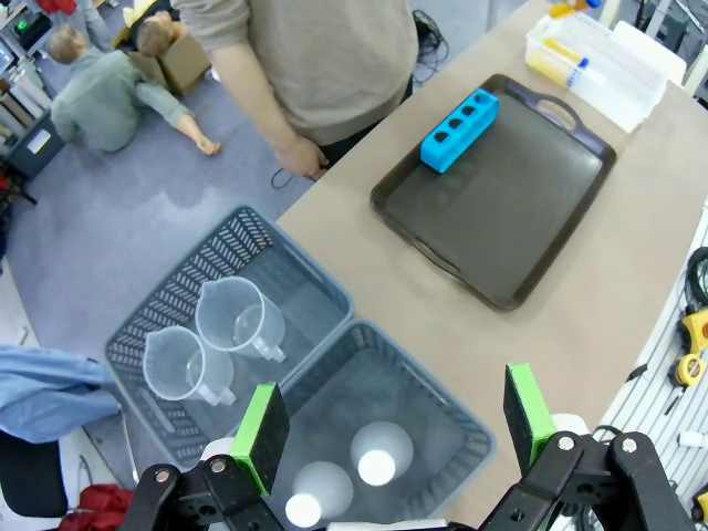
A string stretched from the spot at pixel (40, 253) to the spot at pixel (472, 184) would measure 2387mm.
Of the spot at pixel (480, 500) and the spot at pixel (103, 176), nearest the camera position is the spot at pixel (480, 500).
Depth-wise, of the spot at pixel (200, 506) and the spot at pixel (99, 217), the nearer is the spot at pixel (200, 506).
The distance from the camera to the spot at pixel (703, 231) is 692mm.
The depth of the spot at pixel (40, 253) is 1845mm.
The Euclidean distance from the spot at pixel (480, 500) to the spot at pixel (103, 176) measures 2364mm.
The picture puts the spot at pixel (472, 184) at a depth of 633mm.
